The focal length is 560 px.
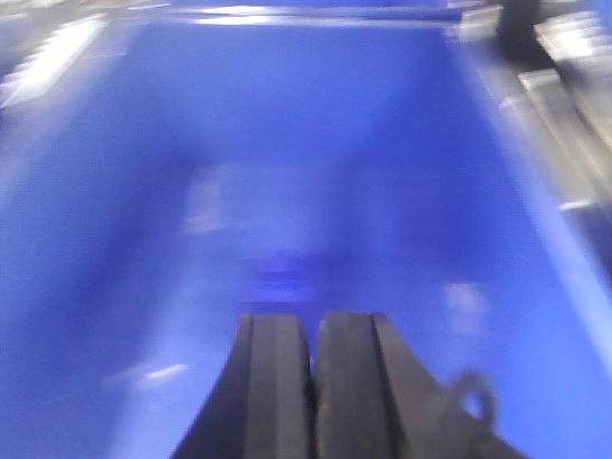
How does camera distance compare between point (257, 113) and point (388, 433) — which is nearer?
point (388, 433)

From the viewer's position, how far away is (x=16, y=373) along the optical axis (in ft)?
1.215

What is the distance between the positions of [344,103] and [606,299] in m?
0.373

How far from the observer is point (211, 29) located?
21.55 inches

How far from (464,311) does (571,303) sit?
0.178 metres

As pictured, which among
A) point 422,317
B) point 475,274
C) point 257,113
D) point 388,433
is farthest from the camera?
point 257,113

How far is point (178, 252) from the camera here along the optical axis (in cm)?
53.5

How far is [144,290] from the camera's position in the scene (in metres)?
0.496

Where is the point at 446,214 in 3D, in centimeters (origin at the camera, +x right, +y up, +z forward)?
(13.1, 1.4, 51.7)

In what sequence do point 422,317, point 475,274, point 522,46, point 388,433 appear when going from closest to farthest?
point 388,433
point 475,274
point 422,317
point 522,46

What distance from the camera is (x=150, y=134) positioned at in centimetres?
61.0

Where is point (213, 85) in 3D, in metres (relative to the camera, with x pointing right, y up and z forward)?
(-0.096, 0.151, 0.581)

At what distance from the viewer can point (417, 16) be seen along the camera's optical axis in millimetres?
559

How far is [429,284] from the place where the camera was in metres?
0.501

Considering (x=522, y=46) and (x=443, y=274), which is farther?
(x=522, y=46)

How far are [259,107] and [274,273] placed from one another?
25.5 cm

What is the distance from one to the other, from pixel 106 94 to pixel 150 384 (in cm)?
25.8

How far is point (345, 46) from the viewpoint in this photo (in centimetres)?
55.2

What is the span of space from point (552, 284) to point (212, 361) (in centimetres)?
25.8

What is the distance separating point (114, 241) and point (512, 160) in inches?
14.01

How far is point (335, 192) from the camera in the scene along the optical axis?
607mm

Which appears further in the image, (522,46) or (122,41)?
(522,46)

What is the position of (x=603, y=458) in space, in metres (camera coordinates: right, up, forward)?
(0.131, -0.101, 0.252)
